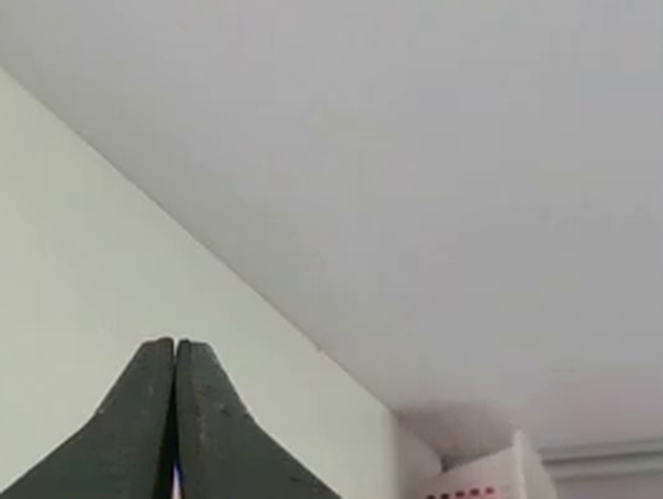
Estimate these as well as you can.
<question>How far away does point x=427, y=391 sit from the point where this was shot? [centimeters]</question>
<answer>Around 84.9 cm.</answer>
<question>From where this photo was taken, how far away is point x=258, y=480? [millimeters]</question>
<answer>It's roughly 90 mm from the lens.</answer>
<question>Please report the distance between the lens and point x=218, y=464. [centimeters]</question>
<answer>Somewhere near 9.4 cm.</answer>
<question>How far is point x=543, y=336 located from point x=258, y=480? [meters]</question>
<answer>Around 0.653 m.</answer>
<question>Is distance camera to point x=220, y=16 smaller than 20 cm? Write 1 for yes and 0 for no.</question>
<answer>0</answer>
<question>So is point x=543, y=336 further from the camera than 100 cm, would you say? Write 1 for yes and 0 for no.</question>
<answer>0</answer>
